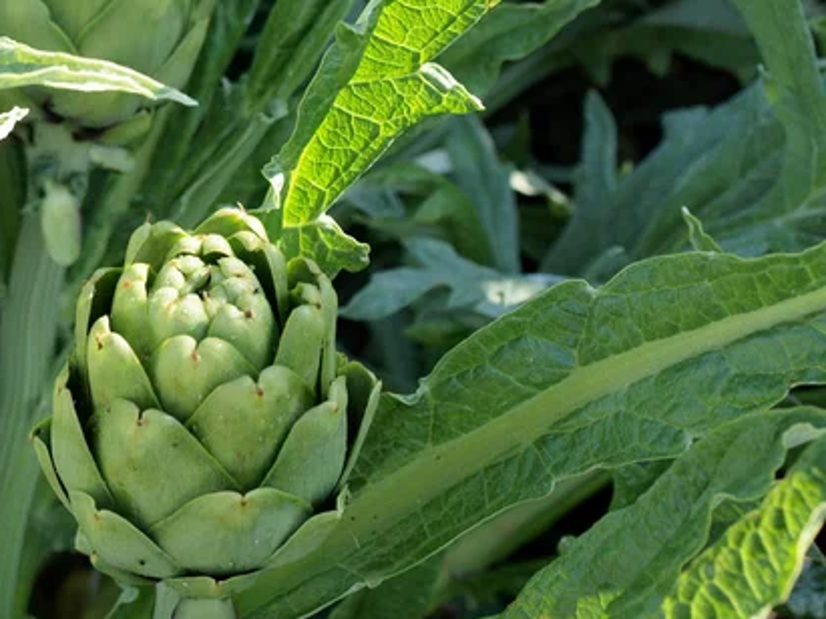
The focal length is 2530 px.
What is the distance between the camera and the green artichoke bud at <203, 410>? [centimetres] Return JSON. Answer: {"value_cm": 63.3}
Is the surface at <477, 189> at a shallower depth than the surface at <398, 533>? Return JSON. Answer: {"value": false}
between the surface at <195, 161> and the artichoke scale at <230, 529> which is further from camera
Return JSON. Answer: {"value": "surface at <195, 161>"}
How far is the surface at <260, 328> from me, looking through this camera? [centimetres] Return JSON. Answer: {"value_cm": 64.4}
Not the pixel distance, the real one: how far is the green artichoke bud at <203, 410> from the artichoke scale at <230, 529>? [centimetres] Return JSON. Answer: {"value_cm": 3.2}
